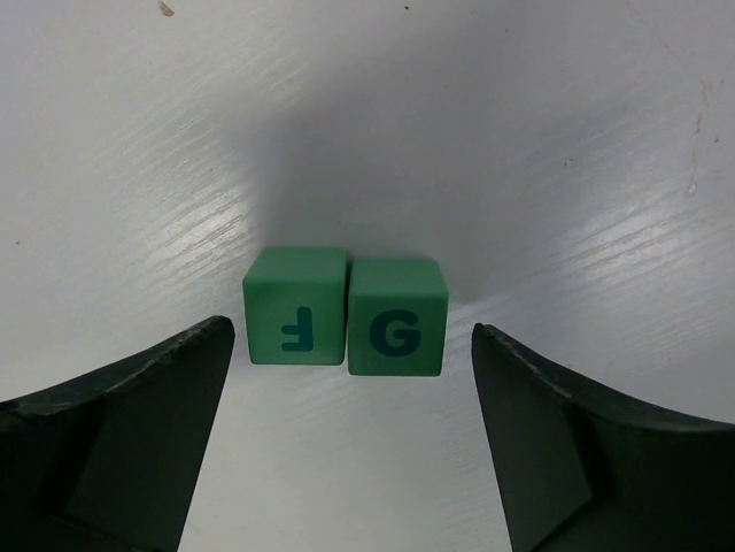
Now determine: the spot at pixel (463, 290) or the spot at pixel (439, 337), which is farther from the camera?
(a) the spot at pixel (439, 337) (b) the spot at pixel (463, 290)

(b)

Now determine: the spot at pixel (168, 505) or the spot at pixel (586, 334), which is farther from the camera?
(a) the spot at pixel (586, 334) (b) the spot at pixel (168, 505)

(a)

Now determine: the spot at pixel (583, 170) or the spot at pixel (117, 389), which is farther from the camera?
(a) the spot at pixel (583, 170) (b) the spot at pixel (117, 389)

(a)

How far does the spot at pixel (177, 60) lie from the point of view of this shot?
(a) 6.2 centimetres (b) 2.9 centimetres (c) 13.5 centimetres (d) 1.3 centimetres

(c)

